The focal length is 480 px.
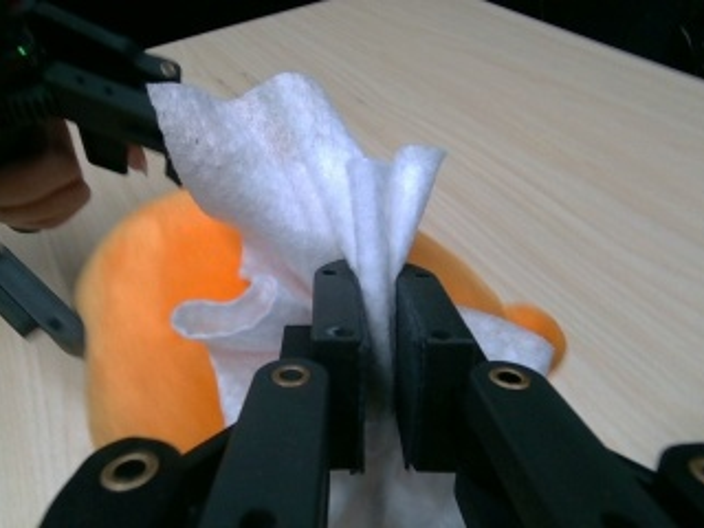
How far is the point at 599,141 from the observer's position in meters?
0.363

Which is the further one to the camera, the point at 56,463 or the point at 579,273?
the point at 579,273

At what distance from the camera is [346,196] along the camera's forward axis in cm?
11.5

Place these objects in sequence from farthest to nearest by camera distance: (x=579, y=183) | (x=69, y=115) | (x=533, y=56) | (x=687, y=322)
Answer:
(x=533, y=56), (x=579, y=183), (x=687, y=322), (x=69, y=115)

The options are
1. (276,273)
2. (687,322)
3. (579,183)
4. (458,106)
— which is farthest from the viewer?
(458,106)

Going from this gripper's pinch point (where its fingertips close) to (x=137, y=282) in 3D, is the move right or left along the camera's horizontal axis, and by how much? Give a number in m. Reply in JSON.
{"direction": "left", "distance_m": 0.063}

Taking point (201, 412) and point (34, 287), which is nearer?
point (201, 412)

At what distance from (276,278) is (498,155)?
27.3 cm

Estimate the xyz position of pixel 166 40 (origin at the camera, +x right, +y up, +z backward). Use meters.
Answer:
(-0.222, 0.266, -0.554)

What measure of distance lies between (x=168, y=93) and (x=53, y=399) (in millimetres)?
178

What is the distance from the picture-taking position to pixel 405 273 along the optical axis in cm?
10.0

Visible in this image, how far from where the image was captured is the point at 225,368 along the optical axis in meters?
0.113

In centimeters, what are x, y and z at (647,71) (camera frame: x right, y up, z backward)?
(26.3, 17.2, -44.0)

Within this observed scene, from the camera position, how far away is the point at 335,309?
3.23 inches

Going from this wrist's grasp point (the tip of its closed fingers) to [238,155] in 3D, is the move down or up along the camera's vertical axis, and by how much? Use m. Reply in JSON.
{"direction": "up", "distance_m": 0.033}

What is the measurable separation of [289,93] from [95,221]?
233 millimetres

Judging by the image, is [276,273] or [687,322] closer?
[276,273]

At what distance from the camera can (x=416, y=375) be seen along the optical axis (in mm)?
76

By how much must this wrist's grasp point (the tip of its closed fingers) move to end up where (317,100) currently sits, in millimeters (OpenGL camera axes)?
(-11, 52, -19)

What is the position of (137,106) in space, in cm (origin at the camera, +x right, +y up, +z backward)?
(-7.9, 5.8, -17.0)

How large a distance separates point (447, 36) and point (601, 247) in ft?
1.036

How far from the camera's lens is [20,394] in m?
0.217

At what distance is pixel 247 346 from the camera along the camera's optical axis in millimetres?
113

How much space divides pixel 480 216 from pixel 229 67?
29.7cm

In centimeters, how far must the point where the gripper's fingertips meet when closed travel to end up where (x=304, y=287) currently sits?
1.5

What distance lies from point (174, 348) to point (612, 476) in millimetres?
99

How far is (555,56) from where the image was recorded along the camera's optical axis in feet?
1.522
